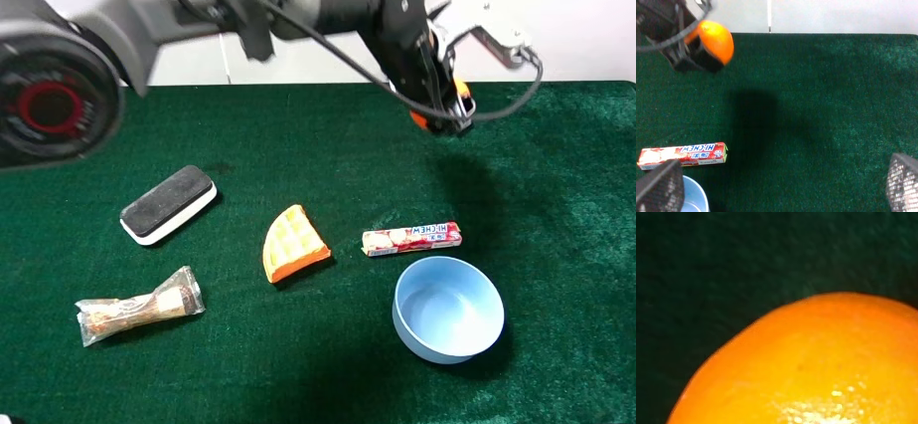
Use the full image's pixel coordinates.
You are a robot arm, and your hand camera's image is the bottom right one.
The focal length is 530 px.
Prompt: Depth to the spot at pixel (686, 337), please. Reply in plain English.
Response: Around 26.1 cm.

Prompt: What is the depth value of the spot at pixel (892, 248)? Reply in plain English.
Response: The spot at pixel (892, 248) sits about 25.0 cm away.

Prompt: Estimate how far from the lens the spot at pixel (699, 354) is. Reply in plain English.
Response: It's roughly 25.6 cm from the lens.

